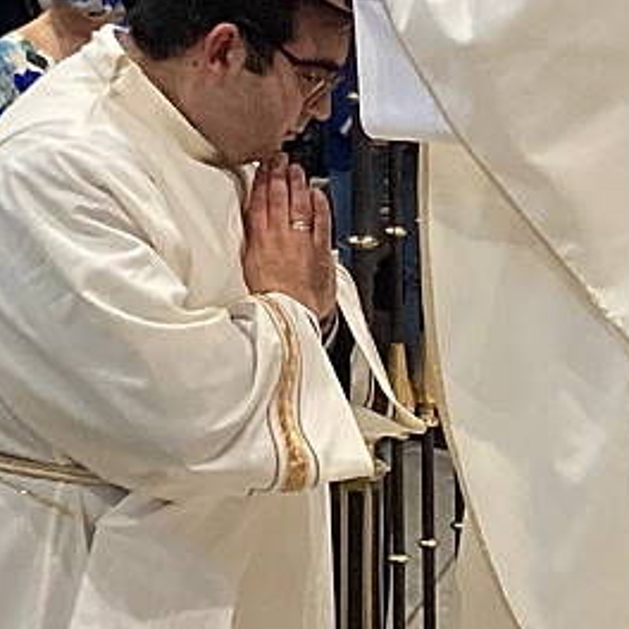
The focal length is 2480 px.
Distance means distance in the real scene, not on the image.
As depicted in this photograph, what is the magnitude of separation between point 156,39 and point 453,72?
350 millimetres

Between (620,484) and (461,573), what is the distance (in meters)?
0.33

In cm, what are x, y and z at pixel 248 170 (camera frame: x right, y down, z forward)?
(-8, -18, 307)

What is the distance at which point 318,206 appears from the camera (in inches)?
118

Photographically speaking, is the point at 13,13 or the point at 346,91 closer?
the point at 346,91

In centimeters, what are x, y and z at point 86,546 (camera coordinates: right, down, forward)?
(-26, 27, 289)

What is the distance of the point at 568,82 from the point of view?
281 cm

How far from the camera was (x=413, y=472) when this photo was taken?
6497 millimetres

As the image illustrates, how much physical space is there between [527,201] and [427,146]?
0.22 m

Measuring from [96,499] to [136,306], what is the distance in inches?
11.0

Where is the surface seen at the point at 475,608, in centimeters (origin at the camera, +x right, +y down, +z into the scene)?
(20, 36, 308)

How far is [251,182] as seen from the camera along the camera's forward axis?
10.0ft

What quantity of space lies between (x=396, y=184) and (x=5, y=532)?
1.73 metres

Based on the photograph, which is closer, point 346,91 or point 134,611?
point 134,611

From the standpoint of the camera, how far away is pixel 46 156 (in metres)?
2.81

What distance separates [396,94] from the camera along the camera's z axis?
292 centimetres

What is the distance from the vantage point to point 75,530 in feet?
9.48

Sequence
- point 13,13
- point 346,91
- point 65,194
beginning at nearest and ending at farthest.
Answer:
point 65,194, point 346,91, point 13,13

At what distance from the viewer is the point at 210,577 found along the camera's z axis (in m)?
2.93

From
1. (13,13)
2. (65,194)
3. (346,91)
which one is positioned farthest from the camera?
(13,13)

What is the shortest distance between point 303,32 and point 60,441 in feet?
1.79

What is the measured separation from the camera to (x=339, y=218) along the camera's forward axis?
6370mm
